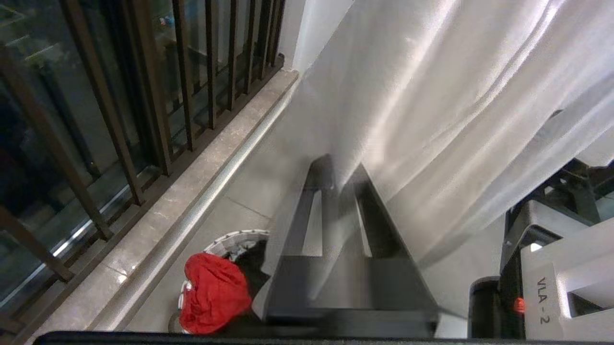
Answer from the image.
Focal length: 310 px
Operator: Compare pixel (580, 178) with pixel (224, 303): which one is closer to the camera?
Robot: pixel (580, 178)
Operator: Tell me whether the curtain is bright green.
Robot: No, the curtain is white.
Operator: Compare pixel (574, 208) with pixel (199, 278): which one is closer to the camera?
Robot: pixel (574, 208)
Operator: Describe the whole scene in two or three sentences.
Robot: A black two-pronged gripper reaches toward a sheer white curtain beside a window with dark vertical bars. Below it, a round basket on the tiled floor holds red and dark fabric. On the right is part of some white and black equipment labelled "VLA-2".
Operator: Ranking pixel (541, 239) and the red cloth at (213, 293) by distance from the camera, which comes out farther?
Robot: the red cloth at (213, 293)
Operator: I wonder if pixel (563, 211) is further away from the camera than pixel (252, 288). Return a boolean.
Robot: false
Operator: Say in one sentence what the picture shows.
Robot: The picture shows a black gripper at a white curtain near a barred window, with a basket of fabric on the floor below.
